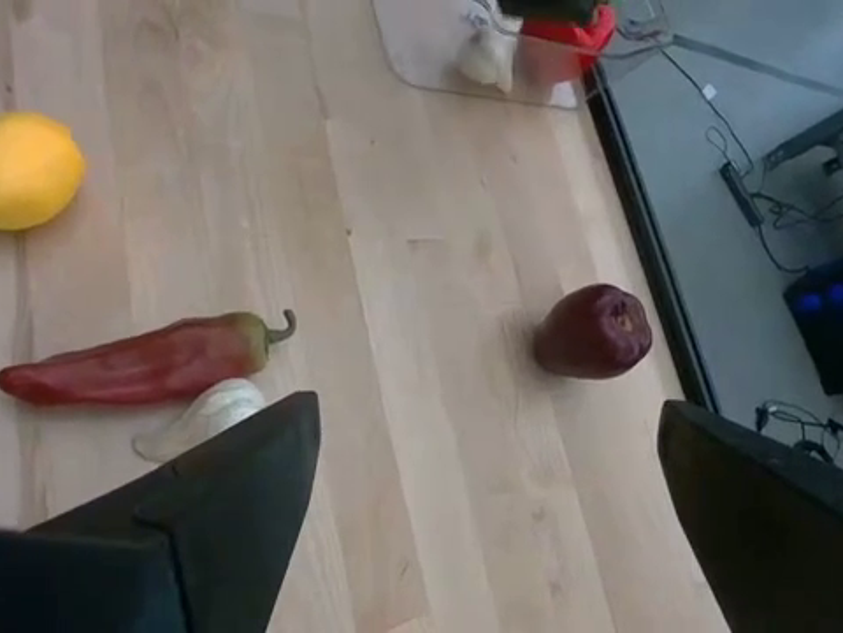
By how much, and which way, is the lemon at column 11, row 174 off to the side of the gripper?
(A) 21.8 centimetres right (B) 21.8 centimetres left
B
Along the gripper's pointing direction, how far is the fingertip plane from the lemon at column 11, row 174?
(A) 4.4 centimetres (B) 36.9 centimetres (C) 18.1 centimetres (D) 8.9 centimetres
C
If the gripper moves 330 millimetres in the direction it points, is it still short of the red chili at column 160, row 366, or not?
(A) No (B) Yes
A
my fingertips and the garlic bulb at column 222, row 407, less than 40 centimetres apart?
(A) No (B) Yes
B
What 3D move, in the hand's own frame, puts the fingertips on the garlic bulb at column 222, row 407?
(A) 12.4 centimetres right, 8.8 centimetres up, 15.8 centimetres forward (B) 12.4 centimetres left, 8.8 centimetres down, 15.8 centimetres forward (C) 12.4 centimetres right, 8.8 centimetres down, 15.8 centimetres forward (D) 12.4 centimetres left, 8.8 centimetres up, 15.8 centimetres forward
B
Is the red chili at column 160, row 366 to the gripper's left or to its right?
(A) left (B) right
A
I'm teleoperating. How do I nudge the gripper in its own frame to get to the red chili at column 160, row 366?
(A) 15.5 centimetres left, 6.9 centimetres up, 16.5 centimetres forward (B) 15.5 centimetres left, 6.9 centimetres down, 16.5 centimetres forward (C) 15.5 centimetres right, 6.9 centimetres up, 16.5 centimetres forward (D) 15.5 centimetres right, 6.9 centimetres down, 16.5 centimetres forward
B
